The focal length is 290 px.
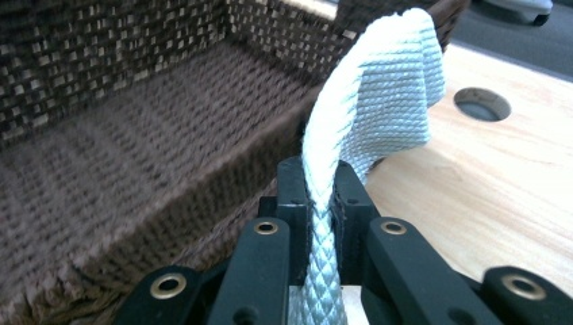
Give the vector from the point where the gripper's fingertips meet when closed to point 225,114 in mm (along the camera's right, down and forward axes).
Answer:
(-65, -51, 161)

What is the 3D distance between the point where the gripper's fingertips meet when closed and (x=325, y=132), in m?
0.03

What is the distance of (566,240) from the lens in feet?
0.64

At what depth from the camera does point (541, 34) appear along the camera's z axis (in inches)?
53.25

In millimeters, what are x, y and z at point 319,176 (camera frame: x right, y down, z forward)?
(10, 4, 91)

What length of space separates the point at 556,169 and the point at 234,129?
26.2 centimetres

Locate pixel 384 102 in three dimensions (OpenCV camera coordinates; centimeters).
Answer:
(4.5, -2.7, 13.3)

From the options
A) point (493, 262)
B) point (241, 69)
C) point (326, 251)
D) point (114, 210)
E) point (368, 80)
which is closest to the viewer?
point (326, 251)

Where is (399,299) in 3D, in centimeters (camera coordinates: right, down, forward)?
(2.2, 2.6, 5.6)

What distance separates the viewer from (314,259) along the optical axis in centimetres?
8.2

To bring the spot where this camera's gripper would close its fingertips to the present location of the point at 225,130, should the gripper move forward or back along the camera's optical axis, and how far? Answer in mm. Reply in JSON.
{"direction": "forward", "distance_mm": 148}

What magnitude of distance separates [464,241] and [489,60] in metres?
0.23

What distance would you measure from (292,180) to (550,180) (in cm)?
24.0

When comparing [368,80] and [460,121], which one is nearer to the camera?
[368,80]

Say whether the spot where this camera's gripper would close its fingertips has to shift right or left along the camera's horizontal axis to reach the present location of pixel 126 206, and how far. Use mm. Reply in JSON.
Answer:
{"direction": "left", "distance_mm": 128}

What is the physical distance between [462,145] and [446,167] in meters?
0.03

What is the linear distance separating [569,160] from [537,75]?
117mm

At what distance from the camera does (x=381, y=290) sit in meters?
0.07

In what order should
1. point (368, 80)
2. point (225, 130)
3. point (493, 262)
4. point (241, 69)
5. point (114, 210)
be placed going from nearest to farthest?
point (368, 80)
point (493, 262)
point (114, 210)
point (225, 130)
point (241, 69)

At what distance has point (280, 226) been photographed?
0.240 feet

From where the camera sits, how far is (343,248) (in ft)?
0.26

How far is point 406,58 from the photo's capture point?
0.11 meters

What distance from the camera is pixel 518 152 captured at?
242 mm

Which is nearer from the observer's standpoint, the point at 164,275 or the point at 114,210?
the point at 164,275

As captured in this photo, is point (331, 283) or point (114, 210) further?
point (114, 210)

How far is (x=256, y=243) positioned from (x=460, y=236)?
0.19 m

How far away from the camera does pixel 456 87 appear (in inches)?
11.78
